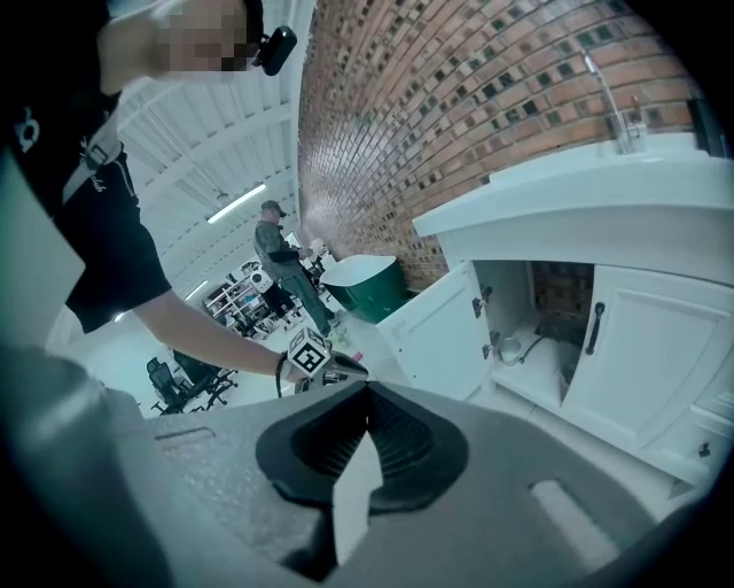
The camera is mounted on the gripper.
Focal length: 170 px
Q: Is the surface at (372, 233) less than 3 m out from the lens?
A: Yep
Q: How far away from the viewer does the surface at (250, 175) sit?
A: ~2.47 m
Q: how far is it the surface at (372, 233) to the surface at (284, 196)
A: ~3.87 m
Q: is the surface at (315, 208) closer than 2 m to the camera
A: Nope
